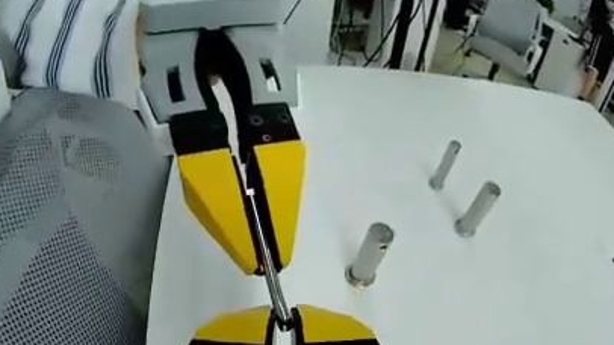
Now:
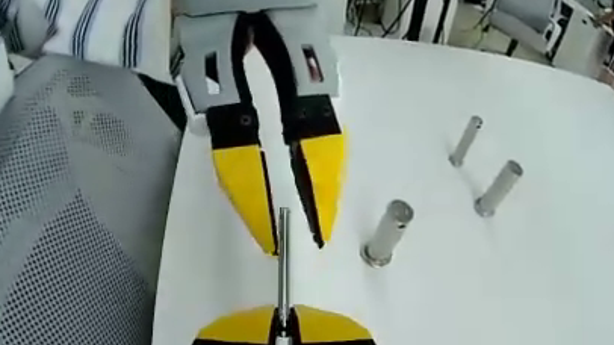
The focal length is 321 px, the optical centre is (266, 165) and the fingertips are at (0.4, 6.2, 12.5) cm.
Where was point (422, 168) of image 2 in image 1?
[403, 193]
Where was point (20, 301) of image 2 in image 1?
[16, 316]
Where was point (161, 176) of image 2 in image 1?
[149, 202]
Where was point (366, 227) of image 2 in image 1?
[349, 250]
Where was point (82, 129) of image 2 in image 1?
[70, 153]
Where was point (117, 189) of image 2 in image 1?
[107, 214]
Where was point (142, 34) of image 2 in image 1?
[112, 65]
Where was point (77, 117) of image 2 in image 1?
[65, 142]
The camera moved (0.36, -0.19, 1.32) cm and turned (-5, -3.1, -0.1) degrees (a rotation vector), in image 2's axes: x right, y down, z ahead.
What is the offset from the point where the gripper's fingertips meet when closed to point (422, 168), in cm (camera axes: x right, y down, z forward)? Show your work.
Match in image 1: (403, 193)
Lens distortion: too large to triangulate
Estimated depth ≈ 31.4 cm
Right of the camera ≈ 16.6 cm
Down from the camera ≈ 0.3 cm
Offset = (right, down, depth) - fingertips = (16.6, 0.3, 31.4) - (0.4, 6.2, 12.5) = (16.2, -5.9, 18.9) cm
Between the fingers? no
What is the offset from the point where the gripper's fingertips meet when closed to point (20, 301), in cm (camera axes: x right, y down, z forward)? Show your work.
Match in image 1: (16, 316)
Lens distortion: too large to triangulate
Estimated depth ≈ 15.2 cm
Right of the camera ≈ -16.5 cm
Down from the camera ≈ 9.1 cm
Offset = (right, down, depth) - fingertips = (-16.5, 9.1, 15.2) - (0.4, 6.2, 12.5) = (-16.9, 2.9, 2.7) cm
Between the fingers? no
